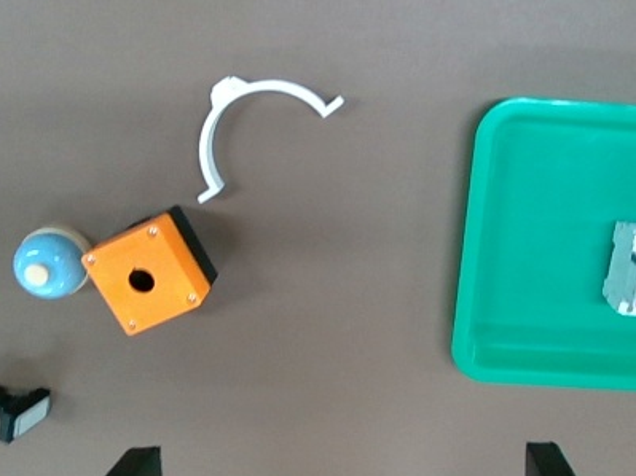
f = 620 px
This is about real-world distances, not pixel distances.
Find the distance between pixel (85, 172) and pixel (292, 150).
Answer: 18.5 centimetres or so.
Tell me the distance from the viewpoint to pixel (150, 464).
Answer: That's 14.8 centimetres.
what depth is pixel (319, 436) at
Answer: I'd estimate 63.1 centimetres.
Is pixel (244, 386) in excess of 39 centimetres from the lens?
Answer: Yes
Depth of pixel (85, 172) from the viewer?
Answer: It's 56.6 centimetres away.
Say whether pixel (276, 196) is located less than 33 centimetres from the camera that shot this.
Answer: No
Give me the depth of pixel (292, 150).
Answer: 54.3 centimetres or so.
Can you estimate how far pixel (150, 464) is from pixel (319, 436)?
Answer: Somewhere around 50.8 centimetres.
